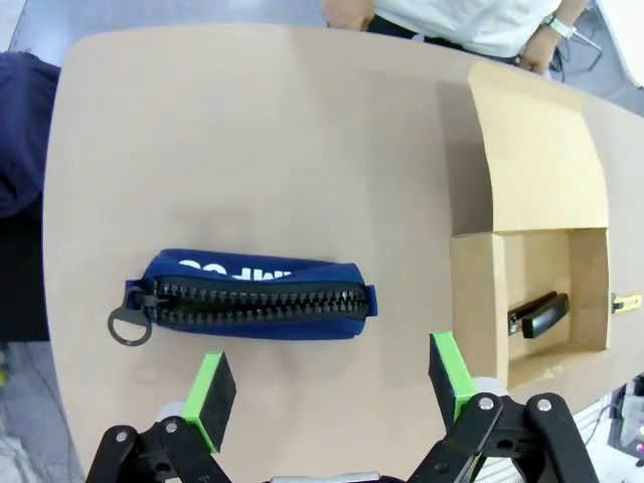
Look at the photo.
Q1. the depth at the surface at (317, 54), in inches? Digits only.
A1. 16.2

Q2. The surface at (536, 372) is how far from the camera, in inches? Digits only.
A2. 15.4

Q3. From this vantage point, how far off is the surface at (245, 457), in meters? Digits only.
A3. 0.365

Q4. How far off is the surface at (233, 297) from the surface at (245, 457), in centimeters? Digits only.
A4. 22.4

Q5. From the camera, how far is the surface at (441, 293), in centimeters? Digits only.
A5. 43.6

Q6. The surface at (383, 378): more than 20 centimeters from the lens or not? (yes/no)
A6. yes

